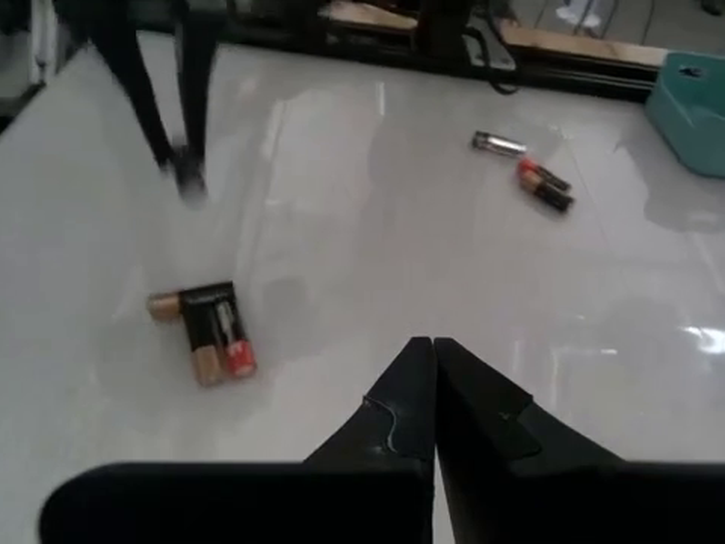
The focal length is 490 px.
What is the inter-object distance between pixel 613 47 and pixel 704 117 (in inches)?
9.45

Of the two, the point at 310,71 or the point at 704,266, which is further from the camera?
the point at 310,71

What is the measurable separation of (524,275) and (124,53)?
10.76 inches

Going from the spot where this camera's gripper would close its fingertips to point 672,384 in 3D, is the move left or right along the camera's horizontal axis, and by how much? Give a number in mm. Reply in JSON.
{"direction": "right", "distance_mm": 179}

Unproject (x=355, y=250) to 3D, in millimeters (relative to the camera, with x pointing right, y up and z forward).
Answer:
(-4, 15, 342)

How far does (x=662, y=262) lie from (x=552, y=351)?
0.14 m

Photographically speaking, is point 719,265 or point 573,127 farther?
point 573,127

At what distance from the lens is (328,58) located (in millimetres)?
527

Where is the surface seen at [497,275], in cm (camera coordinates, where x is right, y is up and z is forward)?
(9.5, -0.3, 34.2)

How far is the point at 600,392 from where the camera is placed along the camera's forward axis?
0.941ft

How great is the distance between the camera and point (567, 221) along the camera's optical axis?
1.282 feet

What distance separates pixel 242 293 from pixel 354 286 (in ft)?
0.23

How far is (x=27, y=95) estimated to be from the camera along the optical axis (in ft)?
1.38

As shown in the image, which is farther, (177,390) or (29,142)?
(29,142)

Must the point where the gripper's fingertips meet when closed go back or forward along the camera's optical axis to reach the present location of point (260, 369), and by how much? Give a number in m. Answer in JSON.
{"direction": "forward", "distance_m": 0.165}

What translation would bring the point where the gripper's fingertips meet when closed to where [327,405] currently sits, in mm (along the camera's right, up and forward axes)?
(-34, -53, 154)

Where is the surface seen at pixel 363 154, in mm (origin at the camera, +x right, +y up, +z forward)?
(1, 100, 418)

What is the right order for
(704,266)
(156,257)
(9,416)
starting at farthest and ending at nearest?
(704,266)
(156,257)
(9,416)

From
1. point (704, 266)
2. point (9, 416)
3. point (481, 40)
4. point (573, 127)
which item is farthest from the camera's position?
point (481, 40)

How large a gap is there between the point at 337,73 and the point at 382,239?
0.24 metres

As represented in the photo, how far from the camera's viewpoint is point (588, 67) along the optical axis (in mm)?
570

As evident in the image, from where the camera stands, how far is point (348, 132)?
1.437ft

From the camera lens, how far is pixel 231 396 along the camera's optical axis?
0.26 m

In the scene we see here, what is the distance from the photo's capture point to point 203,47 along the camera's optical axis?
0.24 metres

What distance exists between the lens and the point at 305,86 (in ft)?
1.58

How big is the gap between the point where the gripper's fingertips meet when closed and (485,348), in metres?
0.20

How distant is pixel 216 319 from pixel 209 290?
2.1 centimetres
